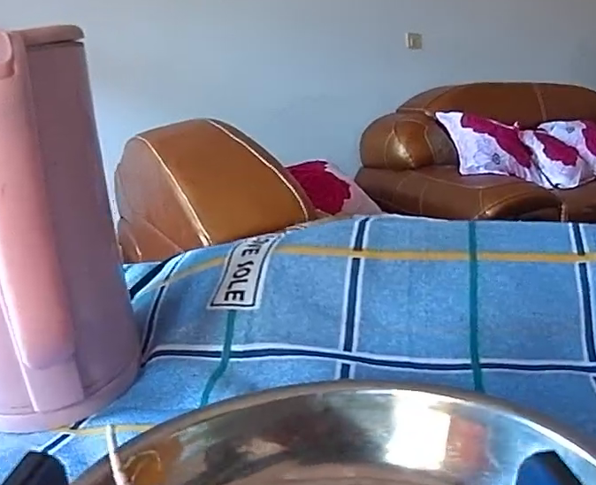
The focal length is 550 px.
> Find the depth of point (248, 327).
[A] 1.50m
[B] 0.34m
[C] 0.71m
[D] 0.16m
[B]
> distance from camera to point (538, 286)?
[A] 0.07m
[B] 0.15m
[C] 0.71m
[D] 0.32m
[D]
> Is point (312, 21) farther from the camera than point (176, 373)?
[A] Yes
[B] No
[A]
